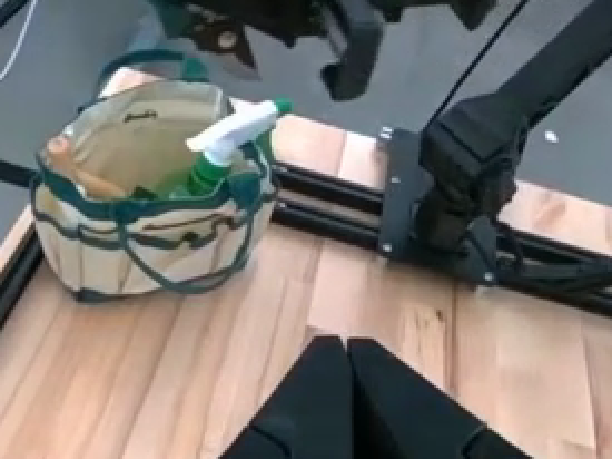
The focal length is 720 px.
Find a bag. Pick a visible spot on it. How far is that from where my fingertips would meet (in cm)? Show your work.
Where the fingertips would meet: pixel (348, 377), depth ≈ 11.0 cm
Bag: pixel (130, 246), depth ≈ 56.1 cm
Forward = object depth - fingertip depth = 56.1 - 11.0 = 45.1 cm
Right of the fingertips ≈ -12.8 cm
Down from the fingertips ≈ -2.3 cm
Straight-line distance = √(forward² + right² + down²) = √(45.1² + (-12.8)² + (-2.3)²) = 46.9 cm
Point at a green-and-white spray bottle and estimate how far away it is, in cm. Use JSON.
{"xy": [243, 125], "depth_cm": 59.0}
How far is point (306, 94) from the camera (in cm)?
237.7
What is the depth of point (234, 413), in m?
0.593
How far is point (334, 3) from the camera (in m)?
0.396
